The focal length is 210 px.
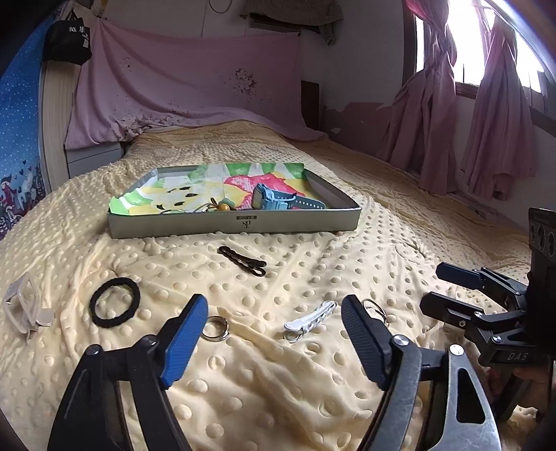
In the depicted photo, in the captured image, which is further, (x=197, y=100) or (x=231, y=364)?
(x=197, y=100)

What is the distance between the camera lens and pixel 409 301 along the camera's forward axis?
0.595 feet

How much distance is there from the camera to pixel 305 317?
160mm

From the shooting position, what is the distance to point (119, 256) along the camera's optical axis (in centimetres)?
18.7

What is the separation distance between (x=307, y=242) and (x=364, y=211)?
163mm

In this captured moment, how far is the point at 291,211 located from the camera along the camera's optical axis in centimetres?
25.7

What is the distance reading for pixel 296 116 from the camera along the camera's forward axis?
4.942 ft

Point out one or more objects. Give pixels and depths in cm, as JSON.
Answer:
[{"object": "tray", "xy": [233, 226], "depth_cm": 25.0}]

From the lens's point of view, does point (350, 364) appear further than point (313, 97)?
No

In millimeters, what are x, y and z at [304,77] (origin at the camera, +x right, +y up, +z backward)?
(249, 1383, -1396)

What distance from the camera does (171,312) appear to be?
0.138 metres

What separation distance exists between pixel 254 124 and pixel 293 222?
3.513ft

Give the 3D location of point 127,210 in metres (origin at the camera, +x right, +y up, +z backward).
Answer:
(-0.221, 0.047, -0.264)

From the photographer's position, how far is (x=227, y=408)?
3.69 inches

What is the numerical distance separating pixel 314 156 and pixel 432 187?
0.597 meters

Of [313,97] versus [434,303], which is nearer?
[434,303]

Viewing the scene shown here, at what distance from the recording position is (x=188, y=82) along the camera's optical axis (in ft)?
3.650

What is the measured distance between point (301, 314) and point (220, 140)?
0.967 meters
